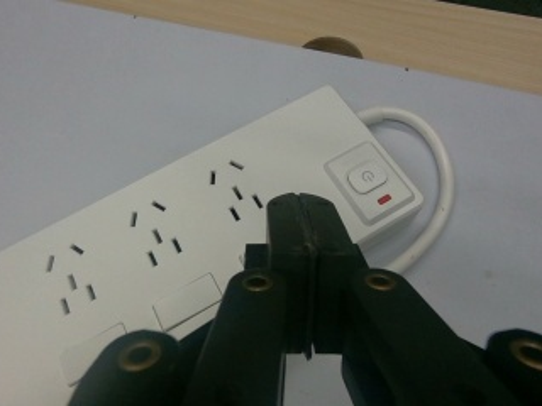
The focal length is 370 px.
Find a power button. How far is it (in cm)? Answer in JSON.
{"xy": [370, 175], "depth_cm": 17.8}
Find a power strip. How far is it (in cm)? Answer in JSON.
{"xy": [127, 268], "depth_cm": 17.1}
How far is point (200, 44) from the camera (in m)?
0.259
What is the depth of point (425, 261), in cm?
18.7
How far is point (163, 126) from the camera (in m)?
0.233
